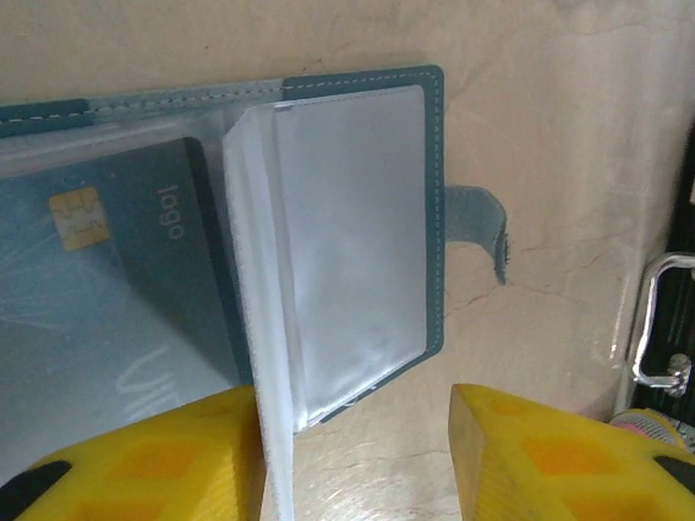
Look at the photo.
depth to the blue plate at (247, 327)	blue plate not found
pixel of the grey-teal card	(92, 301)
